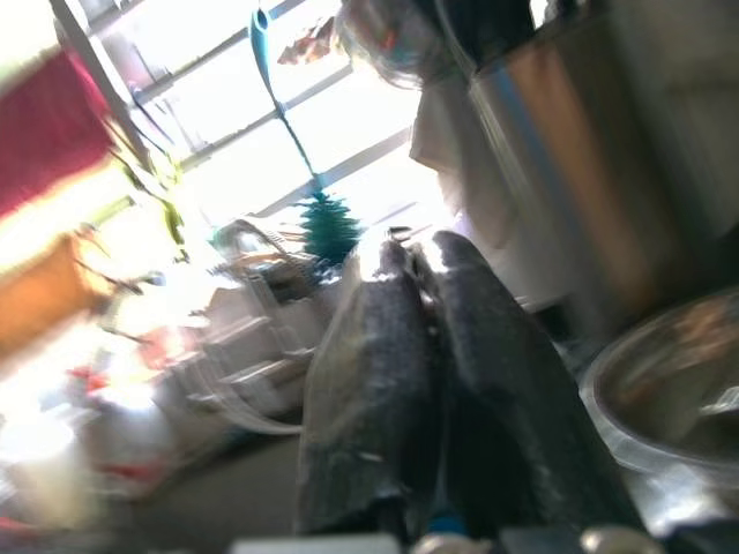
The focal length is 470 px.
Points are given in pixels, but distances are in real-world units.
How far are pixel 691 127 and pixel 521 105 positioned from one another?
99 mm

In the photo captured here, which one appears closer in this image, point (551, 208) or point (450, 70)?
point (551, 208)

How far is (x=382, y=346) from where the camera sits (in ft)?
0.193

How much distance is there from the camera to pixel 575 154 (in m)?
0.289

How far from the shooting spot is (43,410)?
0.615 metres

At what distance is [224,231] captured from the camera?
0.569 m

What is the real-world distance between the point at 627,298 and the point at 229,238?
0.443m

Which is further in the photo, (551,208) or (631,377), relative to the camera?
(551,208)

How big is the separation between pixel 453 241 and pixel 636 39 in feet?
0.859

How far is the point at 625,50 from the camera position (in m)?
0.263

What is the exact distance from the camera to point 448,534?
0.214ft

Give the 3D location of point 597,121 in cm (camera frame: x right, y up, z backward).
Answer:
(14.1, 9.0, -27.6)

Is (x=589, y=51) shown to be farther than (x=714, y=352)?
Yes

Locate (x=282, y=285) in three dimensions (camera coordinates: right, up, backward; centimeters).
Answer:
(-10.7, -2.2, -56.9)

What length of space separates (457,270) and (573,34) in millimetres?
268

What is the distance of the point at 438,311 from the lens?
0.219 ft

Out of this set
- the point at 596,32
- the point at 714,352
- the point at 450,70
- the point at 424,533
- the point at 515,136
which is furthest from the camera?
the point at 450,70

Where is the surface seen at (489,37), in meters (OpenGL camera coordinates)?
(0.090, 0.172, -0.336)

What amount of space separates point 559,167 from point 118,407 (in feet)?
2.015

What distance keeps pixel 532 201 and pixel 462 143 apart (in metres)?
0.102

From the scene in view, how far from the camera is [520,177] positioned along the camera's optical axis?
32.9 cm

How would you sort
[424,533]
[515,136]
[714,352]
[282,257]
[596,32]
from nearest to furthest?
[424,533] < [714,352] < [596,32] < [515,136] < [282,257]

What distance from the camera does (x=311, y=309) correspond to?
22.56 inches
